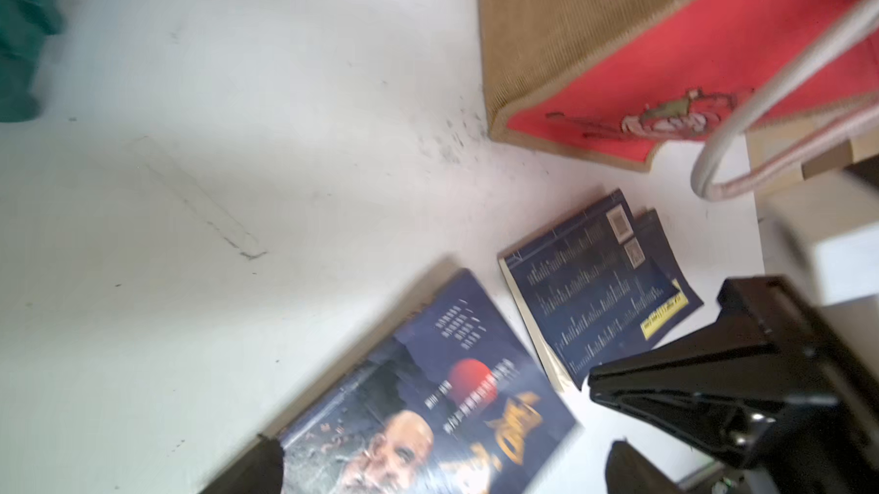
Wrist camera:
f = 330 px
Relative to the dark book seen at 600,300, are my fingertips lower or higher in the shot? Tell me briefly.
In the shot, the fingertips appear lower than the dark book seen at 600,300.
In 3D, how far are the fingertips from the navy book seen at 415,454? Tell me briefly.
Close to 163 millimeters.
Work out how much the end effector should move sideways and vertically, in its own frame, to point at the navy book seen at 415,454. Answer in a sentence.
Move the gripper 22 millimeters to the left and 131 millimeters down.
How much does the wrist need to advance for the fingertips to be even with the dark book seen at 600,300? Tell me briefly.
About 220 millimeters.
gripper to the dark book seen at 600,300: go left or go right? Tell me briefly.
Right!
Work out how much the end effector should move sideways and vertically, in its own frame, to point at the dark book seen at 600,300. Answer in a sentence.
Aligning the claw with the dark book seen at 600,300 in the gripper frame takes 157 millimeters to the right and 84 millimeters down.
